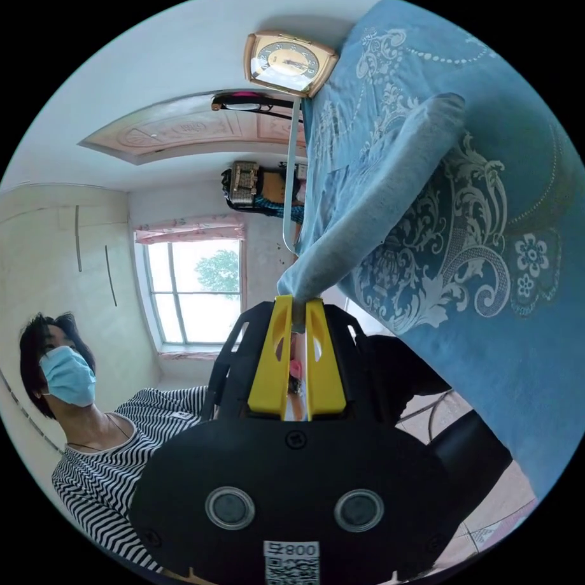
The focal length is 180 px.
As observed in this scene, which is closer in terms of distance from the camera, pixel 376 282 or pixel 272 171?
pixel 376 282

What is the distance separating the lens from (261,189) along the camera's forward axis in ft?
6.183

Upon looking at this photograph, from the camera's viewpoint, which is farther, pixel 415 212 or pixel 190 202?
pixel 190 202

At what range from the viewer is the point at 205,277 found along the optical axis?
3003 mm

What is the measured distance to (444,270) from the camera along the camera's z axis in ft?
0.517

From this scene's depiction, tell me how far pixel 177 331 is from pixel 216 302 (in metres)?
1.170

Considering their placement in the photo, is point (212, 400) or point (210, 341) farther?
point (210, 341)

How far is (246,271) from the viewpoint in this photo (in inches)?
115.19

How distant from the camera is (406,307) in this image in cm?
21.7

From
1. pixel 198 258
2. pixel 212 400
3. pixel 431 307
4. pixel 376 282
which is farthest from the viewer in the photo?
pixel 198 258

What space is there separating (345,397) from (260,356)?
0.040 m

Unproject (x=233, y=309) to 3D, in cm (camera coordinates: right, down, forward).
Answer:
(-113.2, 31.9, 331.1)

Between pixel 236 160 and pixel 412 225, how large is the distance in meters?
2.127

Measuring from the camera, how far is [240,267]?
2.943m

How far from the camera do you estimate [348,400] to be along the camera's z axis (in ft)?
0.192

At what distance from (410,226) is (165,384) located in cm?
465.4

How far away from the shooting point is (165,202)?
7.354 ft

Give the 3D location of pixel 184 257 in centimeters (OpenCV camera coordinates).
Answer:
(-188.9, -62.4, 279.8)

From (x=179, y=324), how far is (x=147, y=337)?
0.753 meters

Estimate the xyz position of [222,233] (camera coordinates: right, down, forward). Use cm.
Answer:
(-107.3, -89.8, 256.7)

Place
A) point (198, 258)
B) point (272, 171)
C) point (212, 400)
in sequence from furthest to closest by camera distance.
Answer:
point (198, 258) → point (272, 171) → point (212, 400)

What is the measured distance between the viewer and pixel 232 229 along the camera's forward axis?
257.4cm

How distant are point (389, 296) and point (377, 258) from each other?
0.236 ft
